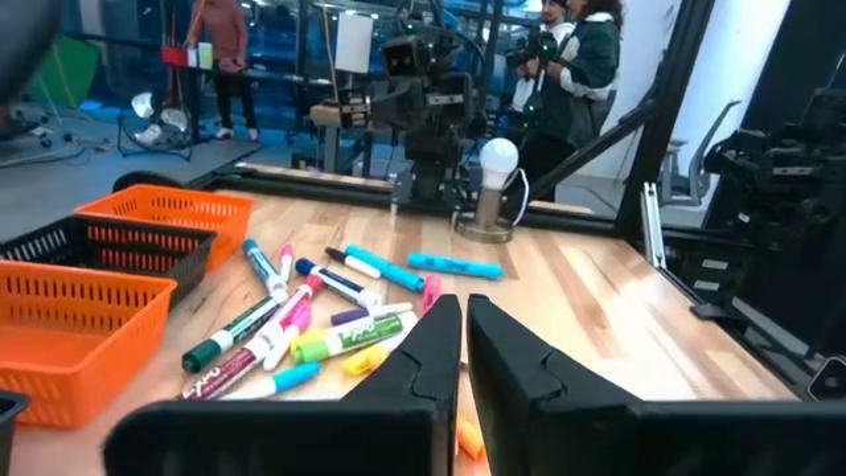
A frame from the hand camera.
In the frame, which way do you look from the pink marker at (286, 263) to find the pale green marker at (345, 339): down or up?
down
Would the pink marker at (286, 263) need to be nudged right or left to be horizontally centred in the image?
right
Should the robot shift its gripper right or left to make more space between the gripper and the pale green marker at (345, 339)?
right
